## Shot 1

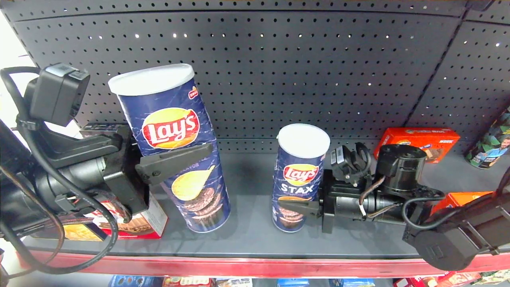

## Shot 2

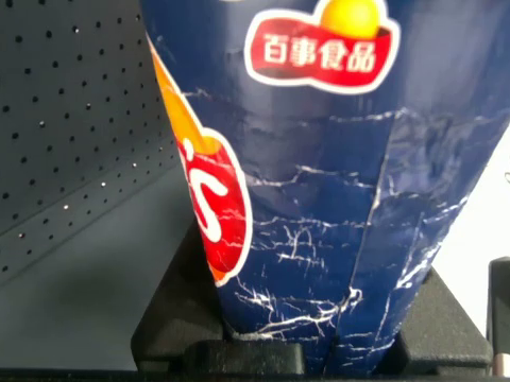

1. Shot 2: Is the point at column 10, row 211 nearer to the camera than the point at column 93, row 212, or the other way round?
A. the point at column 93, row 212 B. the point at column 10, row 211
B. the point at column 10, row 211
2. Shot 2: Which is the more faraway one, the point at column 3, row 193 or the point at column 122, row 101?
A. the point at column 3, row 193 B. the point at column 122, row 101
B. the point at column 122, row 101
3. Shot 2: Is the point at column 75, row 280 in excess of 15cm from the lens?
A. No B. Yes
B. Yes
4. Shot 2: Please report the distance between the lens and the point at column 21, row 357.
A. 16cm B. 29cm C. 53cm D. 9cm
B. 29cm
